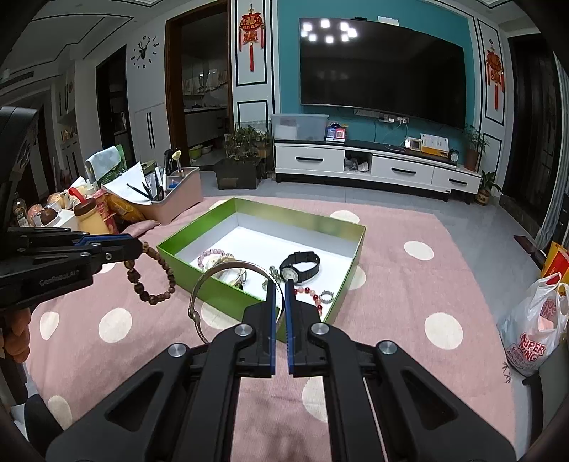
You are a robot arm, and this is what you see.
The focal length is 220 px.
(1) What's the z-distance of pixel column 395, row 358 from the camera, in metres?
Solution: 0.059 m.
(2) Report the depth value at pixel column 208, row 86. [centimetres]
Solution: 332.3 cm.
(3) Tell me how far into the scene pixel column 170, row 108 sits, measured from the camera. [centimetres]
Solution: 210.0 cm.
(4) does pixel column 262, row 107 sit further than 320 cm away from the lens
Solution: No.
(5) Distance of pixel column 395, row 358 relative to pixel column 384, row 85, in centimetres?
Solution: 215.2 cm.
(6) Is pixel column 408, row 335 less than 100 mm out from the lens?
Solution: No.
